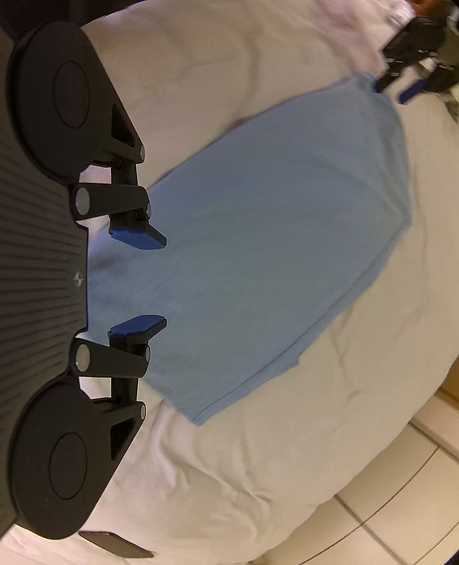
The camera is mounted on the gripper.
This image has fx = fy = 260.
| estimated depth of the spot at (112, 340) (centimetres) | 9.0 |
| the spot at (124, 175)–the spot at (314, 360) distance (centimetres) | 37.9 |
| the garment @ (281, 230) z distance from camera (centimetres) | 27.5 |
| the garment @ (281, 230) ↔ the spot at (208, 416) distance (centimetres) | 25.9 |
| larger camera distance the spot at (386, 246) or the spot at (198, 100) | spot at (386, 246) |
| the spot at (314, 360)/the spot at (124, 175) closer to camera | spot at (124, 175) |
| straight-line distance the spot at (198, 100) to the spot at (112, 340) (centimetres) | 20.8 |
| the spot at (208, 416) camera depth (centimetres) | 31.9 |
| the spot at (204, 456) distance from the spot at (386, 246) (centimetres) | 45.3 |
